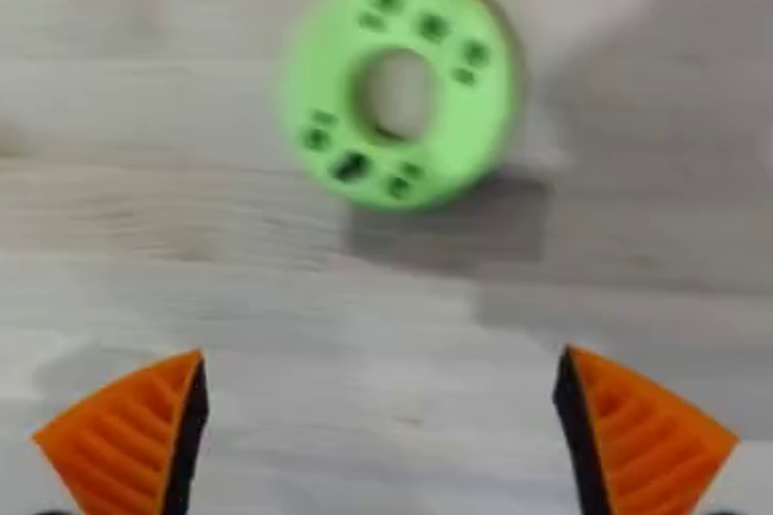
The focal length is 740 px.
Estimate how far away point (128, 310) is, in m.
0.375
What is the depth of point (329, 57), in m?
0.280
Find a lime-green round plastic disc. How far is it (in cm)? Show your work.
Pixel: (432, 21)
Edge pixels: (283, 95), (515, 95)
Size in the image = 515 - 283 = 232 px
Physical size ≈ 9.0 cm
Depth = focal length · physical size / size in the image = 740 · 9.0 / 232 = 28.7 cm
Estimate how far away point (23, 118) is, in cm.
35.0
